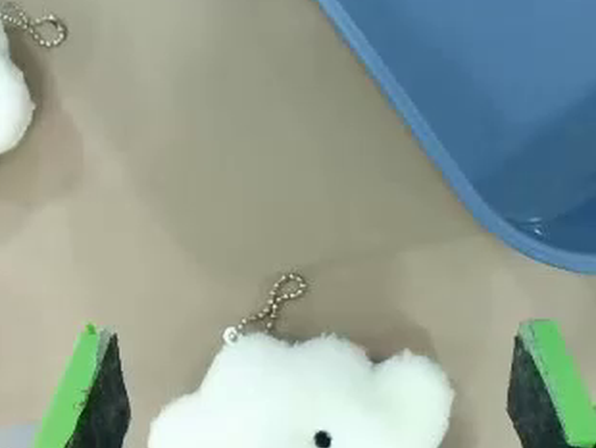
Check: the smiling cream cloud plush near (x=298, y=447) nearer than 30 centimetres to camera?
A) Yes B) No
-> A) Yes
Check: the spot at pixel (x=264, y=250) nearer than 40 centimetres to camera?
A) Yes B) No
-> A) Yes
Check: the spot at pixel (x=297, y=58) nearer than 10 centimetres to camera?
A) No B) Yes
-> A) No
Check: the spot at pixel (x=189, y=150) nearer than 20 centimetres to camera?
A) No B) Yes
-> A) No
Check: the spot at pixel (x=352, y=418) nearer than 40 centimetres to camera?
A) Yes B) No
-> A) Yes
